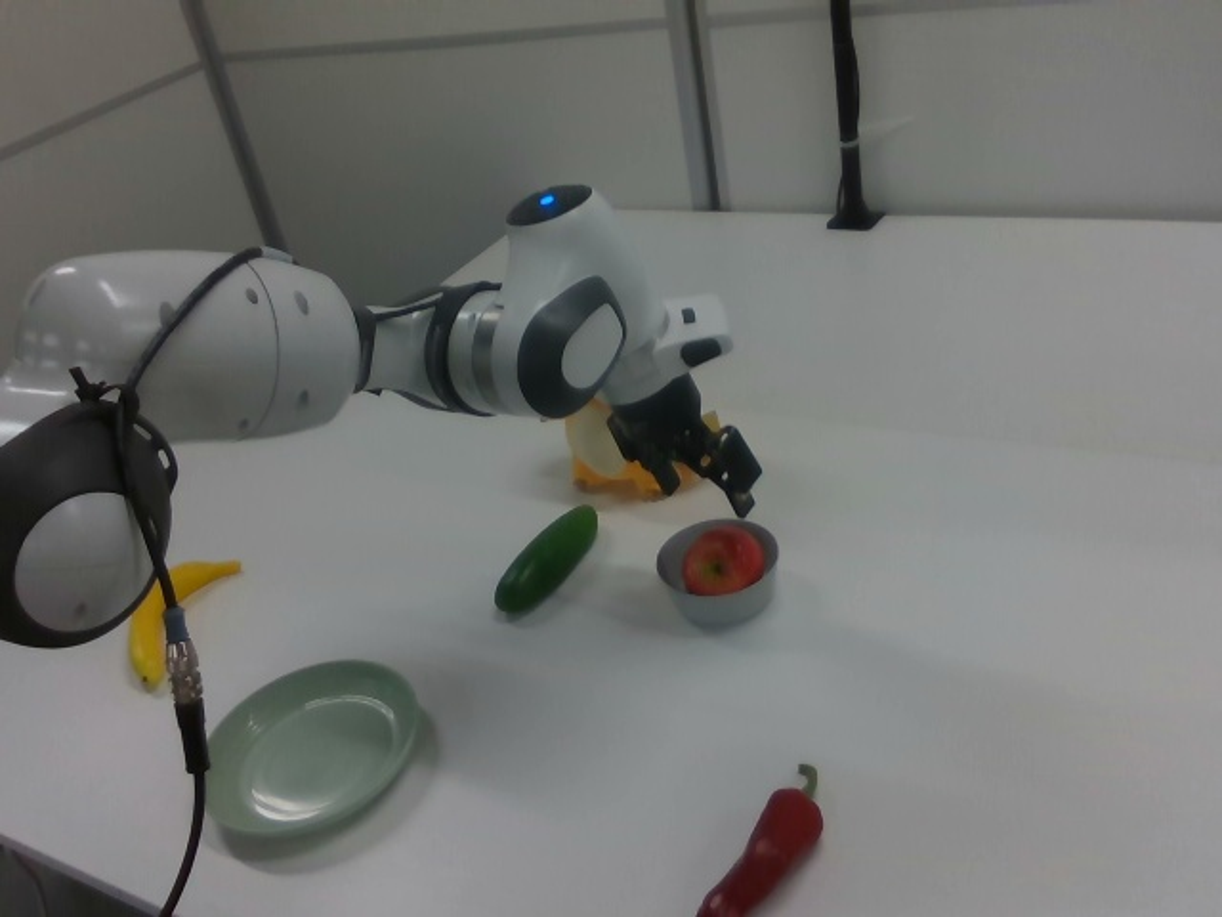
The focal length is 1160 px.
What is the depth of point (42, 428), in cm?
54.1
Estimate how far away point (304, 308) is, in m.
0.658
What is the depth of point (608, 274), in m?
0.875
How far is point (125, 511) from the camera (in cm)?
54.1
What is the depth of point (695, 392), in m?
0.992
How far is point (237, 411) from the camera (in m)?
0.641
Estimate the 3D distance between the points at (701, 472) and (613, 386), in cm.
12.7
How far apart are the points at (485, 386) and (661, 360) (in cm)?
15.6
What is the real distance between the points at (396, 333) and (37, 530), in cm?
38.9
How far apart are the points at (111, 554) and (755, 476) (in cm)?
58.9
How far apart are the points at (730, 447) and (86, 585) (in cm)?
56.8
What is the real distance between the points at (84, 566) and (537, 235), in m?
0.426
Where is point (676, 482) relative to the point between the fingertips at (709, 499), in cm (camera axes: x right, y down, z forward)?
-2.9, -1.5, 2.9
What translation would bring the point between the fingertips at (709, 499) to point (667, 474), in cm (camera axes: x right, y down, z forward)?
-3.8, -2.3, 1.7
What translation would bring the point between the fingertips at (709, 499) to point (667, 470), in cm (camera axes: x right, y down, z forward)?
-3.8, -2.7, 1.6
